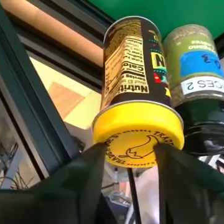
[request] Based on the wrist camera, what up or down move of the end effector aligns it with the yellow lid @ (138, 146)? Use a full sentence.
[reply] The gripper's vertical error to the yellow lid @ (138, 146), expressed in its own frame, is 0.4 centimetres up.
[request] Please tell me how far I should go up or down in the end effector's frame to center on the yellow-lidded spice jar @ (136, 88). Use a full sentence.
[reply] To line the gripper up with the yellow-lidded spice jar @ (136, 88) in its own frame, it must move 3.2 centimetres up.
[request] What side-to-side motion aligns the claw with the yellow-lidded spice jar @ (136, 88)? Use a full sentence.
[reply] Taken left-right from the claw, the yellow-lidded spice jar @ (136, 88) is located 0.6 centimetres right.
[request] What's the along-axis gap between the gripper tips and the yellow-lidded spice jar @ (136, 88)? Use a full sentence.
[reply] The fingertips would come level with the yellow-lidded spice jar @ (136, 88) after a forward move of 0.6 centimetres.
